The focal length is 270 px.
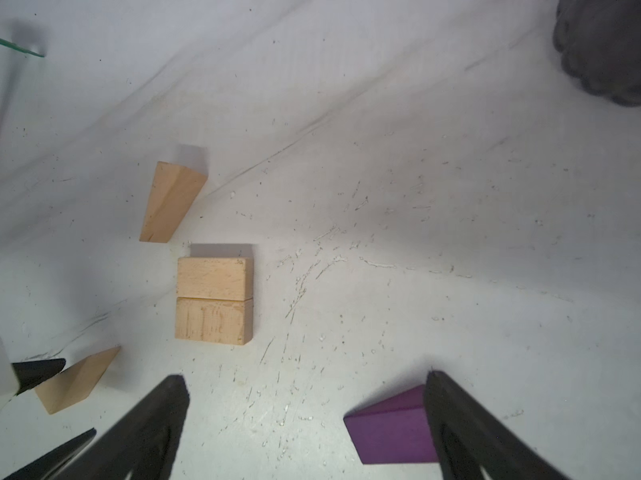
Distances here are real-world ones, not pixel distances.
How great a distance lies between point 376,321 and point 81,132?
0.34m

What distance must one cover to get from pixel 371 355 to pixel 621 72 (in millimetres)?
207

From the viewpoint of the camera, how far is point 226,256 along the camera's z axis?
0.22 meters

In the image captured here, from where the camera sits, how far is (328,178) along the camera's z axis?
0.20 metres

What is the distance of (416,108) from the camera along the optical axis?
0.19 m

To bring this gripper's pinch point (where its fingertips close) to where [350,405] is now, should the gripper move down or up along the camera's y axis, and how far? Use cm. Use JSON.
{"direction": "down", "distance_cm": 5.6}

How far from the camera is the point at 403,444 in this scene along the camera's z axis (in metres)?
0.17

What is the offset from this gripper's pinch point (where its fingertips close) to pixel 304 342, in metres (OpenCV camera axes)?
(-0.006, 0.021, 0.102)

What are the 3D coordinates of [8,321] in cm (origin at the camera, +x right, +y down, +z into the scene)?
(-33.5, 8.2, 26.7)

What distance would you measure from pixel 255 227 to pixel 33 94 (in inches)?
12.77

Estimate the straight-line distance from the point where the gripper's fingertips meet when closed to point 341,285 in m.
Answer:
0.10

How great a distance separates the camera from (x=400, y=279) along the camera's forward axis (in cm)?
18.7

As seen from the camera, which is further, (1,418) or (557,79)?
(1,418)

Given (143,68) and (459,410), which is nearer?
(459,410)

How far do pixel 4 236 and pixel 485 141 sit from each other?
47.7cm

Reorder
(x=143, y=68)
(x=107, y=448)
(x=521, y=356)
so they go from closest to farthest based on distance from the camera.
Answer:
(x=107, y=448)
(x=521, y=356)
(x=143, y=68)

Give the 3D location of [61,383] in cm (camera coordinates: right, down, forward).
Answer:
(-21.1, 11.0, 20.7)

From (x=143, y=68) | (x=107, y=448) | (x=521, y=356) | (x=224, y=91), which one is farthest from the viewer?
(x=143, y=68)

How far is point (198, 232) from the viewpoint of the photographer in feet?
0.73

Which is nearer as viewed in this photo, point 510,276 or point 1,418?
point 510,276

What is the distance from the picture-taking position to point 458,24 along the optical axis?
7.56 inches

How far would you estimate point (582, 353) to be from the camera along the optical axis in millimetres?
164

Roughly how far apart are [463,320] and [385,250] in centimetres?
6.2

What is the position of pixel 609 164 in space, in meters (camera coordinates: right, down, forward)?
(0.167, -0.041, 0.168)

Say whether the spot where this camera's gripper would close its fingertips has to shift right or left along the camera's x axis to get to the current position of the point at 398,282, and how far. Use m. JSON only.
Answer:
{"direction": "right", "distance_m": 0.058}

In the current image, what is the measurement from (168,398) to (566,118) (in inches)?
9.73

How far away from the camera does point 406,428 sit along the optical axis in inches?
6.52
